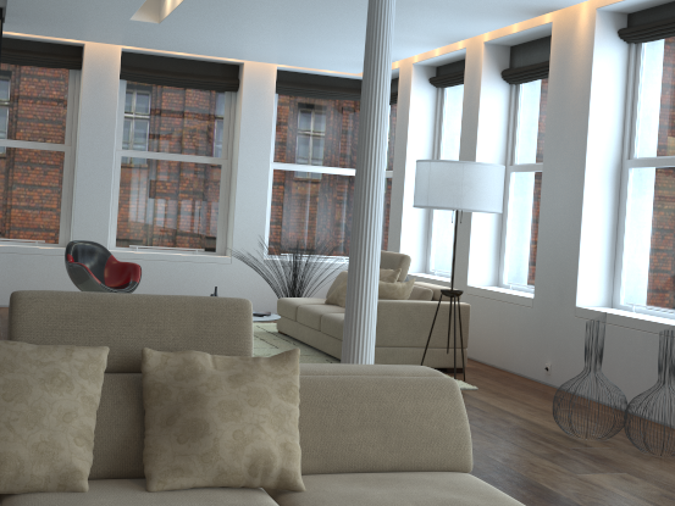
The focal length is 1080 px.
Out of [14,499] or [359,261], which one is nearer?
[14,499]

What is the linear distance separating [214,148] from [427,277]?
11.4ft

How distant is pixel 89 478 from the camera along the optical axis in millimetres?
3416

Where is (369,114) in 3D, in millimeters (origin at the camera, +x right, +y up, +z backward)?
(177, 774, -6003)

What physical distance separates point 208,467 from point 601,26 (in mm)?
6017

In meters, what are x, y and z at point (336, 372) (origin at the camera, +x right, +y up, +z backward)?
(0.00, -0.43, -3.90)

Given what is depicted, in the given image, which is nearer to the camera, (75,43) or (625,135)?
(625,135)

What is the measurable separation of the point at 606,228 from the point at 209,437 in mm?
5664

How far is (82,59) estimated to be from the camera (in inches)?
494

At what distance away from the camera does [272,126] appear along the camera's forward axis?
42.9 ft

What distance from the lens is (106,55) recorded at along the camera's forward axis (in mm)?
12463

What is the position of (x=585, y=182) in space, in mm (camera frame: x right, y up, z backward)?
(1927, 550, -8300)

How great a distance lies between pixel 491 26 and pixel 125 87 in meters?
5.24

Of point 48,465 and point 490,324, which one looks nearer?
point 48,465

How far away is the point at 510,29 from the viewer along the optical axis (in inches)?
380

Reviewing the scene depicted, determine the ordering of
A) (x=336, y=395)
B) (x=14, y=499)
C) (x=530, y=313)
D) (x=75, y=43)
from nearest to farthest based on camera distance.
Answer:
(x=14, y=499), (x=336, y=395), (x=530, y=313), (x=75, y=43)

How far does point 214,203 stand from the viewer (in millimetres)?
13255

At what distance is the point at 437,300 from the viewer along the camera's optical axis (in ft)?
30.2

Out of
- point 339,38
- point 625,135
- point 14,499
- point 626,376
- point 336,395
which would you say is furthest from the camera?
point 339,38

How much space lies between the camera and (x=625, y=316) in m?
7.65

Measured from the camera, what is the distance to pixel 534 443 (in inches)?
248

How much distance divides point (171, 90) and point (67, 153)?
1415mm

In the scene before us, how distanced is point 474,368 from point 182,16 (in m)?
4.19
